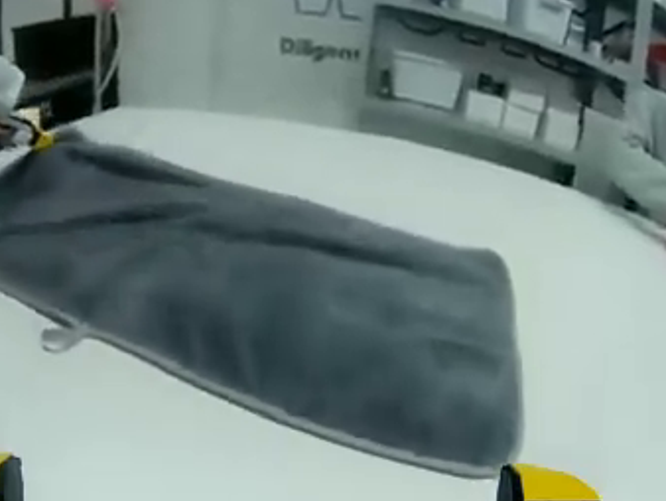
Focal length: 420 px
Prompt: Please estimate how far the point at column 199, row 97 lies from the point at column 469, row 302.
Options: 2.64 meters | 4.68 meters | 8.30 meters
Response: 2.64 meters

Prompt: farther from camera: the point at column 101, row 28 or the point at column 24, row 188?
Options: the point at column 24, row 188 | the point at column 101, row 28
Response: the point at column 101, row 28

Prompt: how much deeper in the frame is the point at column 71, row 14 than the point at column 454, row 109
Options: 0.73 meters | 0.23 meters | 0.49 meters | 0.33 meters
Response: 0.49 meters

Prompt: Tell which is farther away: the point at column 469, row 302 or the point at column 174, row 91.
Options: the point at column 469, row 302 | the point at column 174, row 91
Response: the point at column 174, row 91

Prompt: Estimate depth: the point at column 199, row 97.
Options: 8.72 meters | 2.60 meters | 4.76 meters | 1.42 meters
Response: 2.60 meters

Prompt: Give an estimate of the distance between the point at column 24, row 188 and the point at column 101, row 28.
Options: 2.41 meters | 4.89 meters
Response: 2.41 meters

